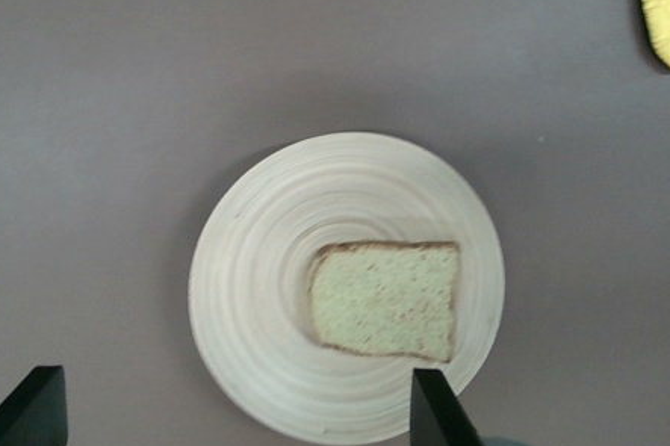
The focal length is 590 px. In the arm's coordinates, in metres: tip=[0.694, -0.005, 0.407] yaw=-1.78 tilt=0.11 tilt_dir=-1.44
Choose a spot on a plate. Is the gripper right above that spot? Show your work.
Plate: at (271, 313)
Spot straight below the gripper: (223, 228)
Gap right in the picture ≈ 0.045 m
Gap up in the picture ≈ -0.089 m
Picture right, in the arm's axes = (cos(yaw), sin(yaw)) = (cos(-1.78), sin(-1.78)) = (-0.208, -0.978)
Picture up, in the arm's axes = (-sin(yaw), cos(yaw)) = (0.978, -0.208)
Move = gap right × picture right + gap up × picture up = 0.045 × (-0.208, -0.978) + (-0.089) × (0.978, -0.208) = (-0.096, -0.025) m
Goal = tip + move = (0.694, -0.005) + (-0.096, -0.025) = (0.598, -0.030) m
Length of the move = √((-0.096)² + (-0.025)²) = 0.099 m
Lined up (within 0.02 m)? 0.099 ≥ 0.02, so no
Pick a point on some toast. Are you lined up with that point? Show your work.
Toast: at (384, 300)
Spot straight below the gripper: (223, 228)
Gap right in the picture ≈ 0.153 m
Gap up in the picture ≈ -0.075 m
Picture right, in the arm's axes = (cos(yaw), sin(yaw)) = (cos(-1.78), sin(-1.78)) = (-0.208, -0.978)
Picture up, in the arm's axes = (-sin(yaw), cos(yaw)) = (0.978, -0.208)
Move = gap right × picture right + gap up × picture up = 0.153 × (-0.208, -0.978) + (-0.075) × (0.978, -0.208) = (-0.105, -0.134) m
Goal = tip + move = (0.694, -0.005) + (-0.105, -0.134) = (0.589, -0.139) m
Length of the move = √((-0.105)² + (-0.134)²) = 0.170 m
Lined up (within 0.02 m)? 0.170 ≥ 0.02, so no
